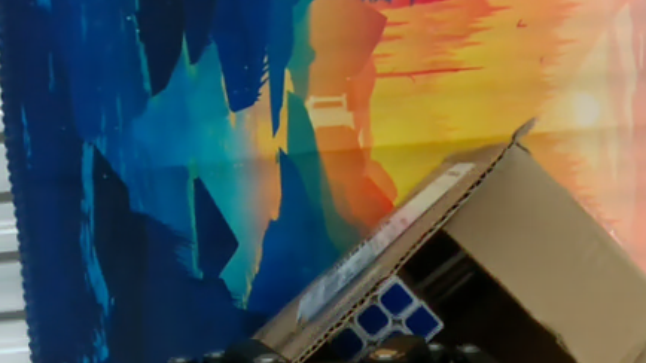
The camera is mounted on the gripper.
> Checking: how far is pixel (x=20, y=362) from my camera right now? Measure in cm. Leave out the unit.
44.9
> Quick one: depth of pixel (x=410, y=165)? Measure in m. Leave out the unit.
0.448
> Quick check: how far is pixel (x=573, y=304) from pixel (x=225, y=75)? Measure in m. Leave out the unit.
0.262
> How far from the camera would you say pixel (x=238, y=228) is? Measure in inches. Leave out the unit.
17.6
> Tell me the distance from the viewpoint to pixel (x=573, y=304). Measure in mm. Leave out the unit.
301
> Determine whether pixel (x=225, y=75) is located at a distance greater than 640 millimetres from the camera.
No.
